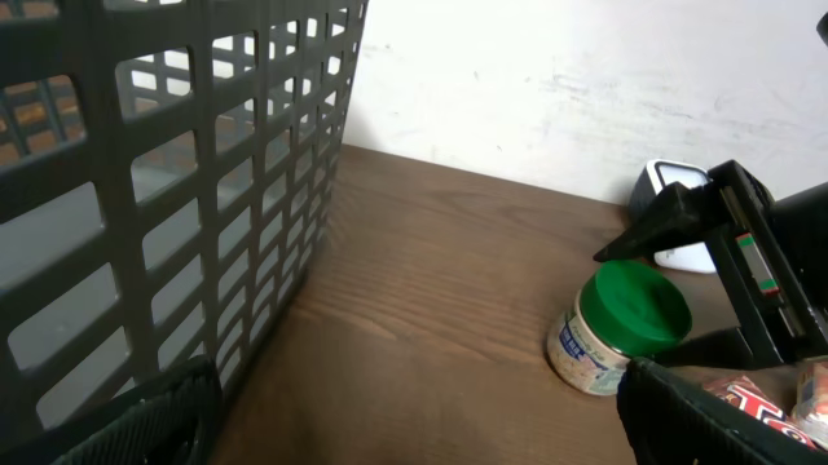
1. Which way is the jar, left or right of the gripper jaws?
A. left B. right
B
